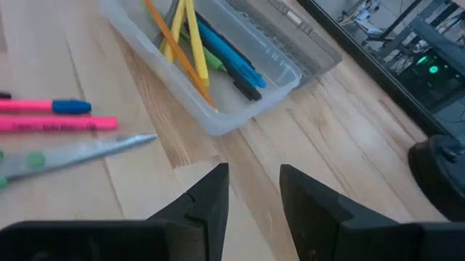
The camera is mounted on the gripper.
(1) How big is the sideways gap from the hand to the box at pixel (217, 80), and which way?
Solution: 0.029 metres to the left.
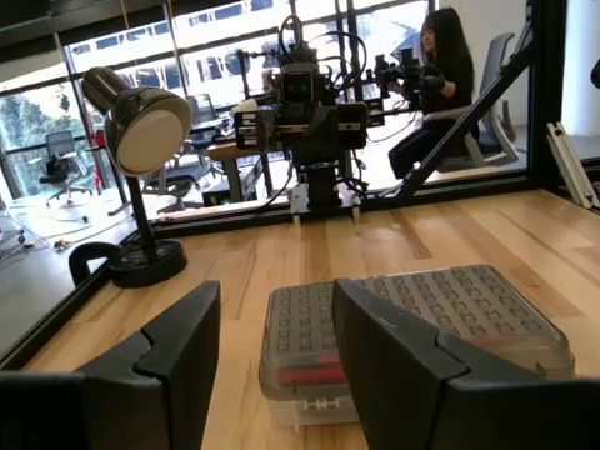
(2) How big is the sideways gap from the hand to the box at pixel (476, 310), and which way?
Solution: 0.163 metres to the right.
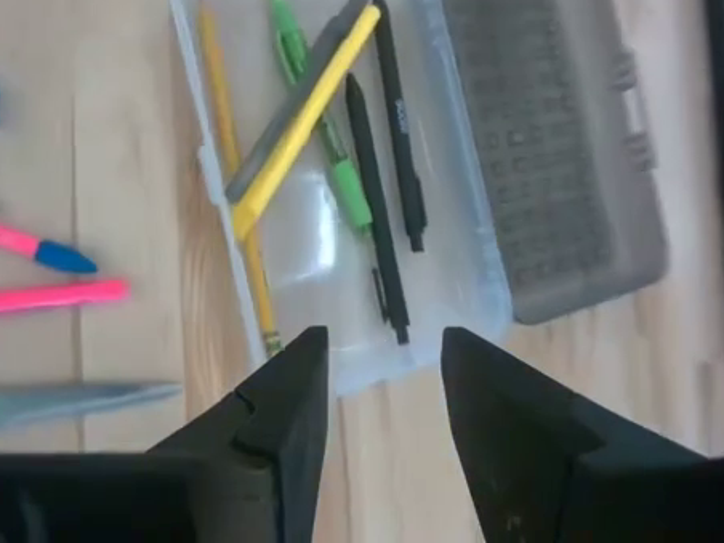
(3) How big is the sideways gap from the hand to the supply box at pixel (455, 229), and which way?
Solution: 0.054 metres to the right.
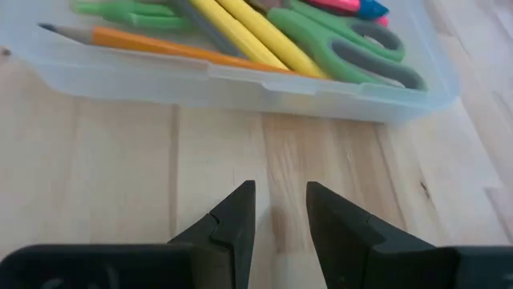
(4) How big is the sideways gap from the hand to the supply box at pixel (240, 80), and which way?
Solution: 0.018 metres to the left.
